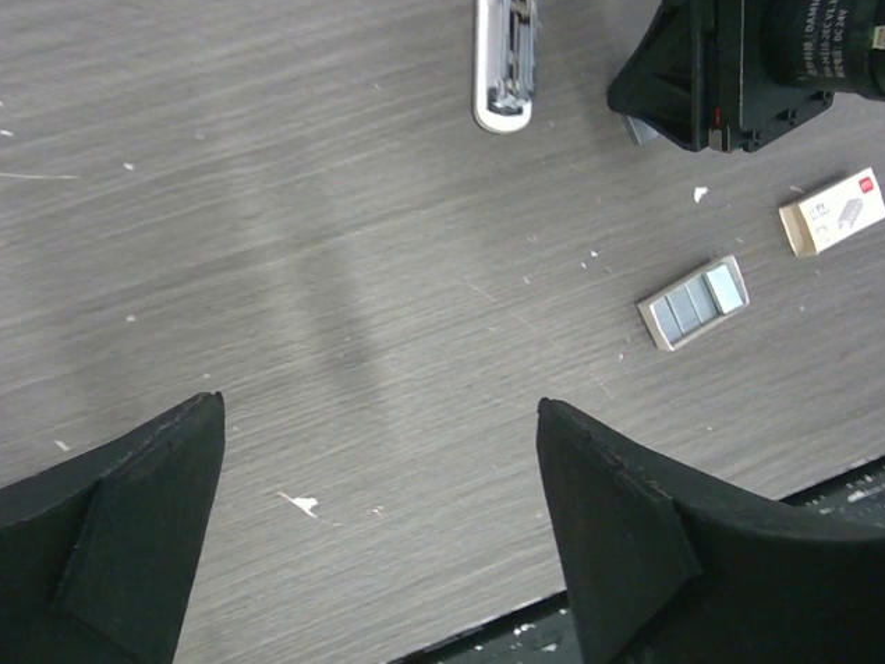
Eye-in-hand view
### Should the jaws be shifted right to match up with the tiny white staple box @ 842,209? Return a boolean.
true

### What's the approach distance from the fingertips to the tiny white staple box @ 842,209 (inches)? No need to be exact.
8 inches

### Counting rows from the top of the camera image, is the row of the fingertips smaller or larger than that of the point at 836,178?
larger

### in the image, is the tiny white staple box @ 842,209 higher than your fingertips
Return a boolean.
true

